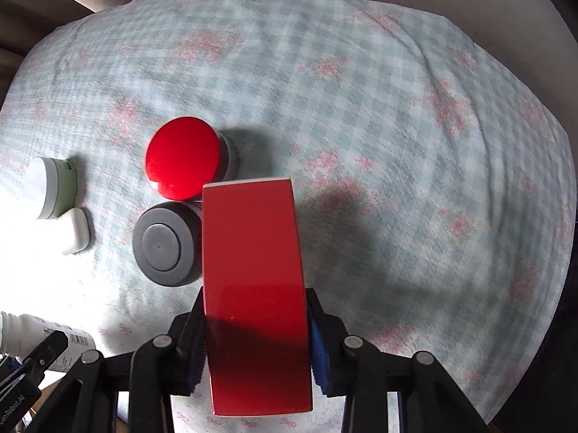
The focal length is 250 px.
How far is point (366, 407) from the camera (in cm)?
4.7
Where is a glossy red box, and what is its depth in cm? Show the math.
Pixel: (254, 284)
Edge pixels: (204, 301), (304, 294)
Size in the image = sqrt((304 - 204)^2 + (301 - 294)^2) = 100 px
Actual size ≈ 4.0 cm
Depth = focal length * actual size / size in the image = 250 * 4.0 / 100 = 10.0 cm
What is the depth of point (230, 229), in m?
0.101
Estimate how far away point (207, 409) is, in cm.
20.4
